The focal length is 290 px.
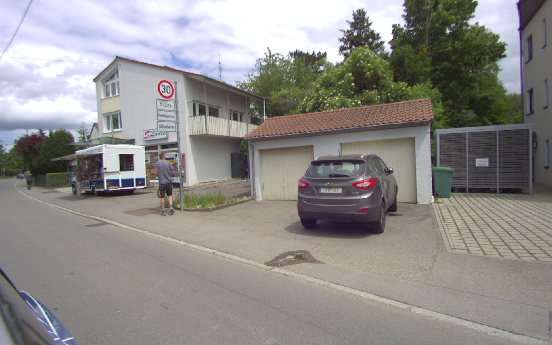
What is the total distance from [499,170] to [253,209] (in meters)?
10.0

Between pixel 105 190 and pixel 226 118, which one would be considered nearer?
pixel 105 190

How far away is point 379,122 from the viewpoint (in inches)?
363

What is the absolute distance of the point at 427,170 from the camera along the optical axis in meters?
8.80

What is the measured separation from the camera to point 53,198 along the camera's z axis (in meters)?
18.2

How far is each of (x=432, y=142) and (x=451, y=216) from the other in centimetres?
272

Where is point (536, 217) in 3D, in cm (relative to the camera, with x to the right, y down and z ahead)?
(607, 102, 658)

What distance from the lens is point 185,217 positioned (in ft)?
28.9

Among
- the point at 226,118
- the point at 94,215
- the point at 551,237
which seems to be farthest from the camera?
the point at 226,118

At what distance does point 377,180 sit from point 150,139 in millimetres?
18970

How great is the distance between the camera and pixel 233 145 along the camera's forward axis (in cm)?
2428

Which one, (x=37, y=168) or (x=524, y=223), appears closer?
(x=524, y=223)

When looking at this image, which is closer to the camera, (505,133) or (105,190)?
(505,133)

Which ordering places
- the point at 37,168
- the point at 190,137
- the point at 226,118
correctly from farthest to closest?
the point at 37,168 → the point at 226,118 → the point at 190,137

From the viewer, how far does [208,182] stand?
21.3 metres

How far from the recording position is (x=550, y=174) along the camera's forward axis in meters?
13.4

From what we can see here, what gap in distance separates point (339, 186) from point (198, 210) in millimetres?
5376

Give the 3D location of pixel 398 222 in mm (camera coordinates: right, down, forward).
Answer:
(3036, 1186, 6865)

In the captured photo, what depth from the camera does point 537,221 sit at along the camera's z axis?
6.05 metres

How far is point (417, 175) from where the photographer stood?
9192mm

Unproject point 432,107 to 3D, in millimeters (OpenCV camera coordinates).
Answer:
(5286, -2038, 9421)

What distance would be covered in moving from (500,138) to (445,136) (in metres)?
1.75

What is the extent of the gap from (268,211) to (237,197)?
295cm
